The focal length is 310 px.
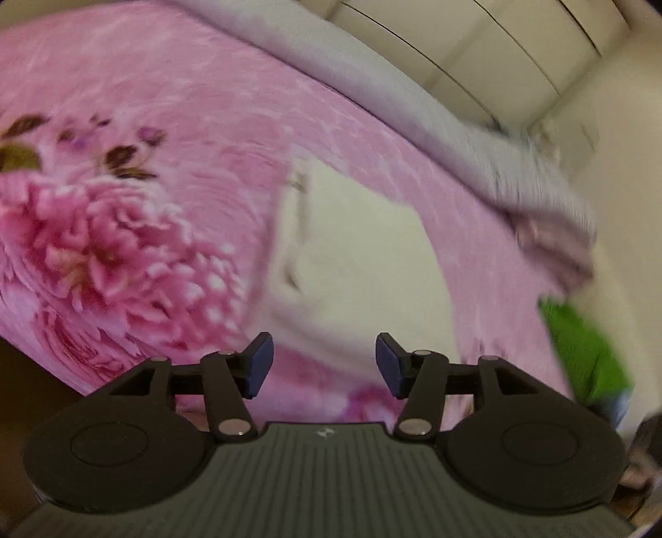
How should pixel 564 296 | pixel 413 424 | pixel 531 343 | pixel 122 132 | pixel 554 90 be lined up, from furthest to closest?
pixel 554 90
pixel 564 296
pixel 531 343
pixel 122 132
pixel 413 424

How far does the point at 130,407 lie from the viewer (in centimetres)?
6.3

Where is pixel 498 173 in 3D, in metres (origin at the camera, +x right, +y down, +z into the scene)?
(0.613, -0.338, 0.922)

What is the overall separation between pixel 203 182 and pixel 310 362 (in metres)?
0.224

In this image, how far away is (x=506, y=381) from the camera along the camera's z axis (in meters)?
0.081

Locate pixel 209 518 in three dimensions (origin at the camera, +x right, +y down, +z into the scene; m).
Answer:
(-0.019, 0.041, 0.038)

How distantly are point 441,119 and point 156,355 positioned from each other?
100.5 cm

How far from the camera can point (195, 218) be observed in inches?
11.36

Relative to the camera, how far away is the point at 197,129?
14.71 inches

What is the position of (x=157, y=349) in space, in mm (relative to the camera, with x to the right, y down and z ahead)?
(-126, 59, 210)

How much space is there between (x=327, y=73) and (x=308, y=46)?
10.0cm

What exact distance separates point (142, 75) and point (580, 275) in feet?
5.085

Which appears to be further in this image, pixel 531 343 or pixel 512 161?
pixel 512 161

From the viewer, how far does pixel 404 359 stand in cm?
10.5

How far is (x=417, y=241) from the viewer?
1.412 feet

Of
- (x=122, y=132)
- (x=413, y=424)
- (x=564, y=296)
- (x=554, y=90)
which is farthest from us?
(x=554, y=90)

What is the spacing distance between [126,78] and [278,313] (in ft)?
1.480

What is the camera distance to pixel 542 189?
2.938 feet

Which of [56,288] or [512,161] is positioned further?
[512,161]

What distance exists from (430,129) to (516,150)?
2.046 ft

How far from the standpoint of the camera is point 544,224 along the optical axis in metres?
0.918

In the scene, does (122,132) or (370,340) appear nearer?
(370,340)

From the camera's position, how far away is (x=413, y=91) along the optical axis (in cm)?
89.7
